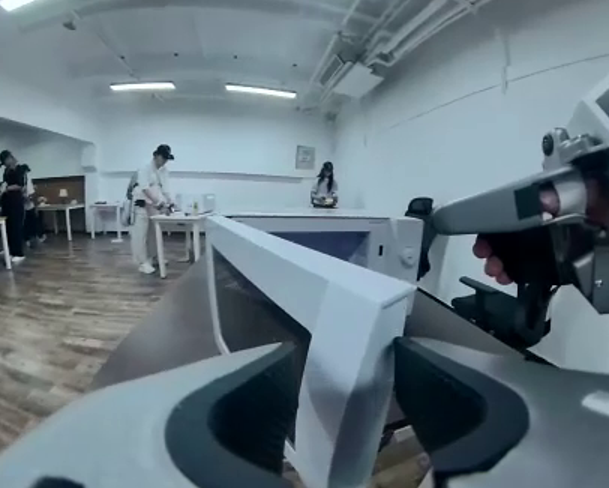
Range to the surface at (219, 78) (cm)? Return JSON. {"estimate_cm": 383.1}
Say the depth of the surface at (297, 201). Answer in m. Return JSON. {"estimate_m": 5.552}
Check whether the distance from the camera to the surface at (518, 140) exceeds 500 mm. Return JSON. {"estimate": true}
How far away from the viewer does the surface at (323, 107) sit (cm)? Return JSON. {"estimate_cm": 472.0}
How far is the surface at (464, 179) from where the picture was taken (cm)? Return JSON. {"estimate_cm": 177.9}
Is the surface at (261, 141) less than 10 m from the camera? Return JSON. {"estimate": true}
